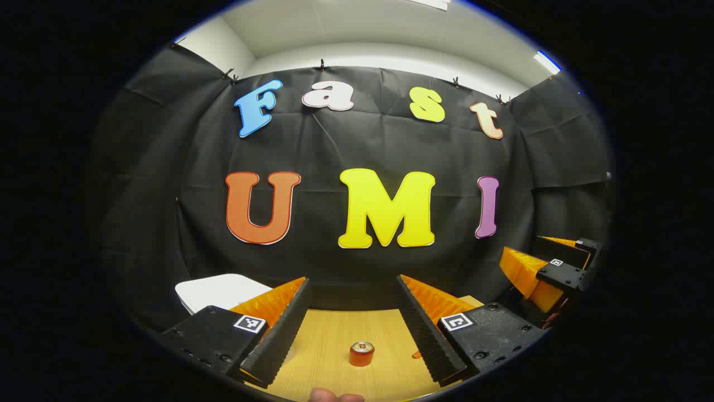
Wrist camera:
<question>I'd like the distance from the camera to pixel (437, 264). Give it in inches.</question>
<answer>22.4 in</answer>
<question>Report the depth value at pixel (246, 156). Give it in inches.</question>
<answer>23.2 in</answer>
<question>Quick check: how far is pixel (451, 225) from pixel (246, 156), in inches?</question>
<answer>32.8 in</answer>
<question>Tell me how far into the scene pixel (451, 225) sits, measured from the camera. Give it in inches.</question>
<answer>22.4 in</answer>
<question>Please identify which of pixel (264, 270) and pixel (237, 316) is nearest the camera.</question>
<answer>Pixel (237, 316)</answer>
